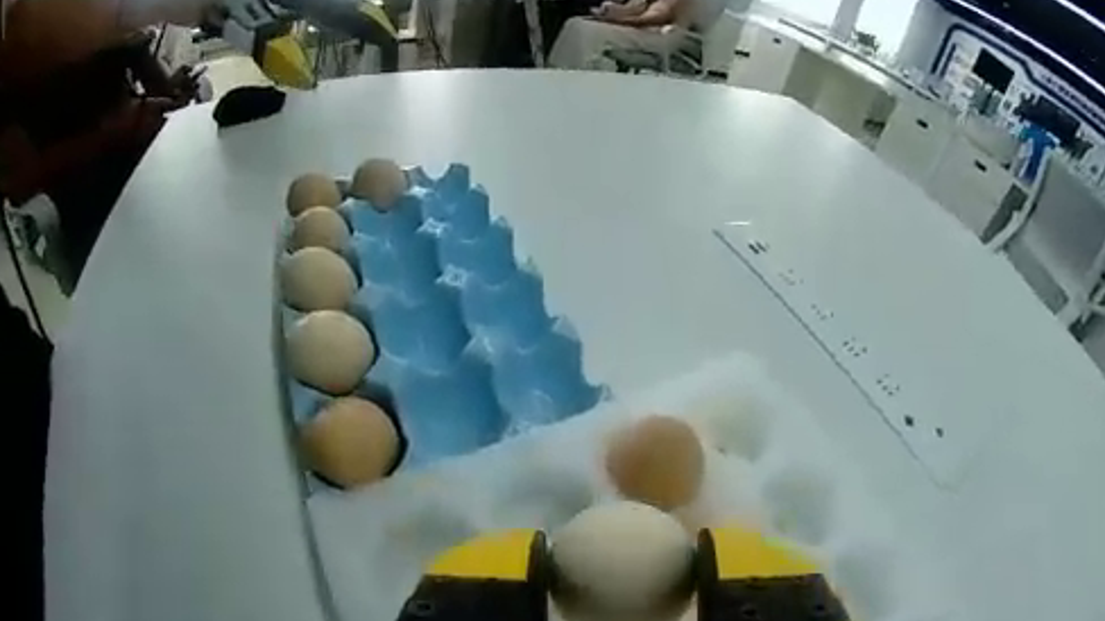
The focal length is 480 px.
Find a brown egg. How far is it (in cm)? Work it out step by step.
Location: (657, 458)
Edges: (608, 442), (702, 475)
Span in pixels = √((702 − 608)² + (475 − 442)²) = 100 px
Actual span ≈ 4.2 cm
Depth = focal length × actual span / span in pixels = 480 × 4.2 / 100 = 20.2 cm
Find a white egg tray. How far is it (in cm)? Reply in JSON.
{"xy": [854, 497], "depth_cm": 20.6}
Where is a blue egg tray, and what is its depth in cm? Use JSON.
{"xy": [472, 343], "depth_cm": 21.6}
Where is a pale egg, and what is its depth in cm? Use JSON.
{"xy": [621, 565], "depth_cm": 9.4}
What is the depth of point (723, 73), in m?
3.516
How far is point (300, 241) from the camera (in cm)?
22.3
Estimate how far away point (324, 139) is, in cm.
39.7
